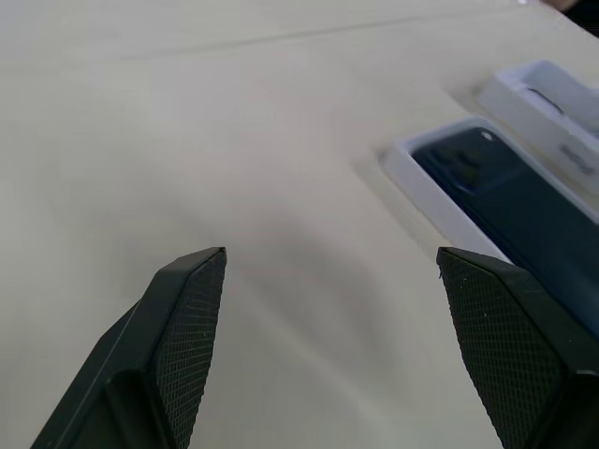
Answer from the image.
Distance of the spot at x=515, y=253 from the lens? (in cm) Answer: 18 cm
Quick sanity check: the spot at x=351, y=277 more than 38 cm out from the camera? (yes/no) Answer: No
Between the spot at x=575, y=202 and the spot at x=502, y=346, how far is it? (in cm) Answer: 20 cm
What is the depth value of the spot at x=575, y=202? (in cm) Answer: 22 cm
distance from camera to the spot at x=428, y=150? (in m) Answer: 0.21 m
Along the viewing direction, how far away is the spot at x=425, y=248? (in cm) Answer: 19 cm
